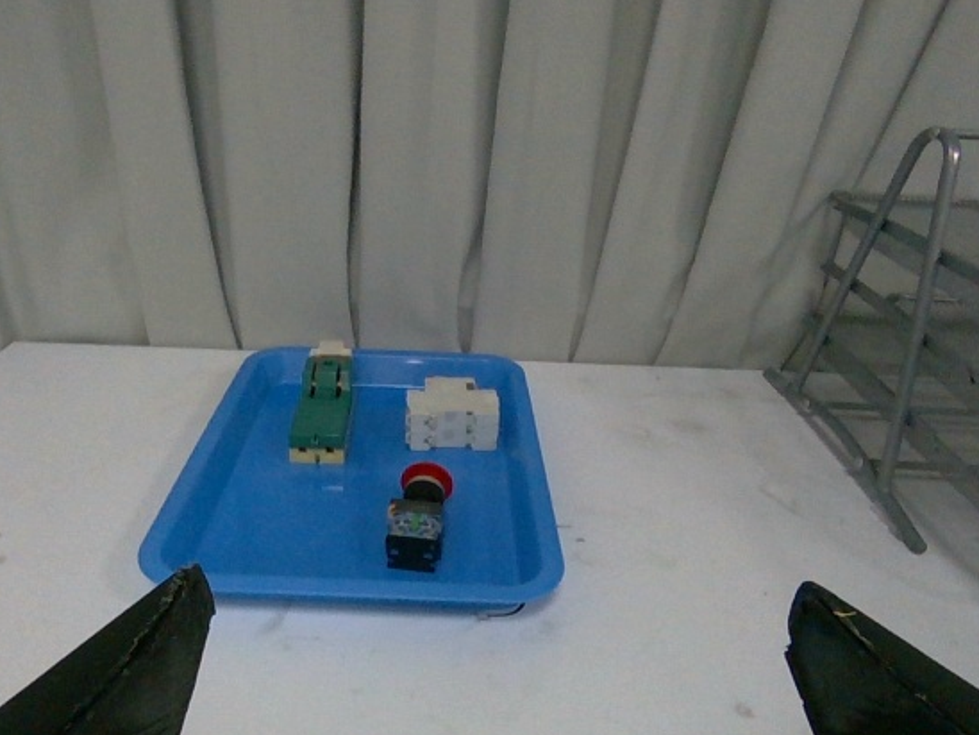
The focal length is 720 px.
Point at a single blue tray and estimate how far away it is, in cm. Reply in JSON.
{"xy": [243, 523], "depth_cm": 50.8}
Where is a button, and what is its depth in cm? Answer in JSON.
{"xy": [418, 519], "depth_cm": 46.9}
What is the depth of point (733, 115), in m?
0.60
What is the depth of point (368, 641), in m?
0.42
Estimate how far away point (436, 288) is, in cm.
68.4
